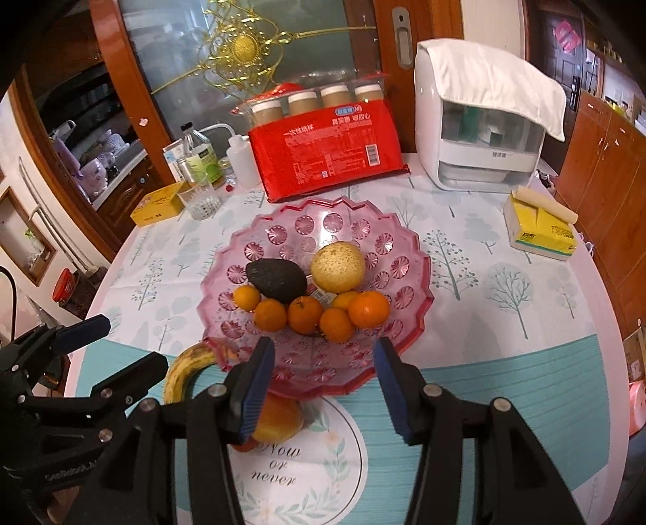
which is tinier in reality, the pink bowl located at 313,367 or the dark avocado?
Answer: the dark avocado
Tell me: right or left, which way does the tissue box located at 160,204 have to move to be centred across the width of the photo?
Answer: right
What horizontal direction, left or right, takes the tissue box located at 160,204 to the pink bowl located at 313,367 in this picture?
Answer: right
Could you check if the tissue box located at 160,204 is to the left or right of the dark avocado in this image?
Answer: left
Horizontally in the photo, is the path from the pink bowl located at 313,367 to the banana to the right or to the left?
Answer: left
